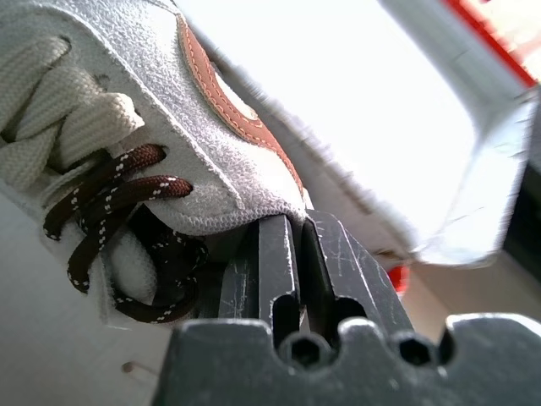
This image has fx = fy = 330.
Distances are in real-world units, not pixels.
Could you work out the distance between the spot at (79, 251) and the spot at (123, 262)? I'd say 1.0cm.
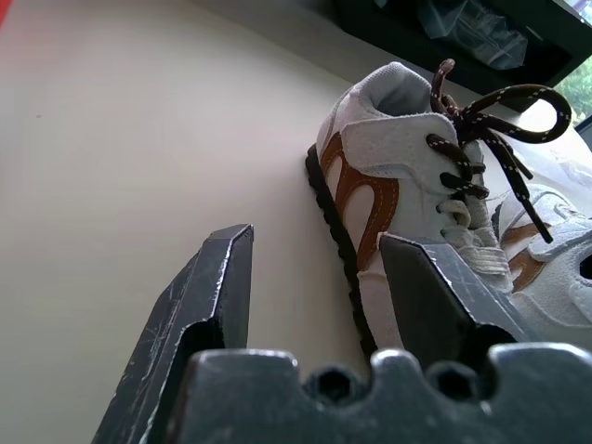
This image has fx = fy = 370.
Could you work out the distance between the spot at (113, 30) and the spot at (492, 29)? I'd say 36.4cm.
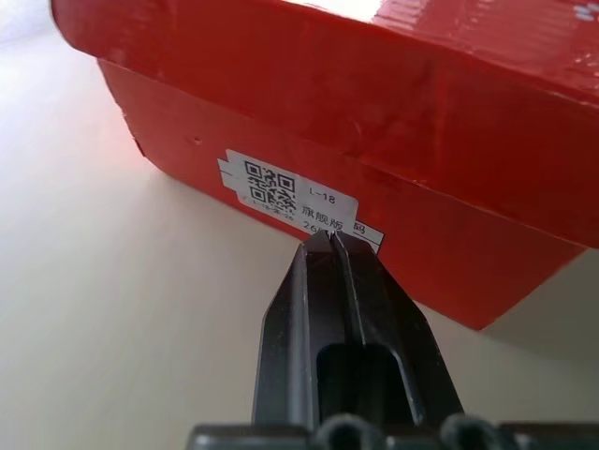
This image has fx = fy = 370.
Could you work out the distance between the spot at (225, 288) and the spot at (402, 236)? I'd say 6.5cm.
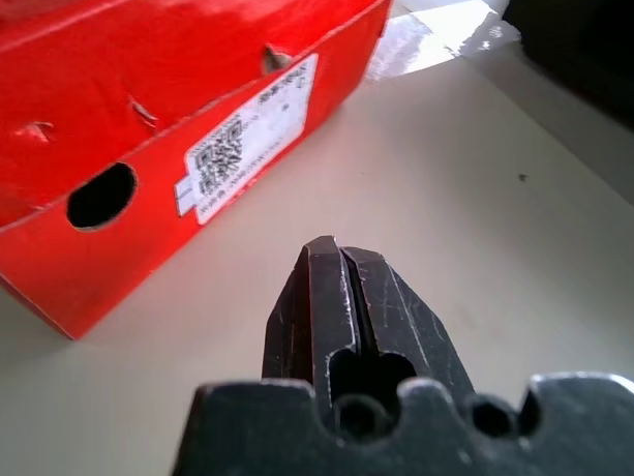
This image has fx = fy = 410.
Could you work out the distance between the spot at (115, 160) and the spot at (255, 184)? I'd say 7.5cm.
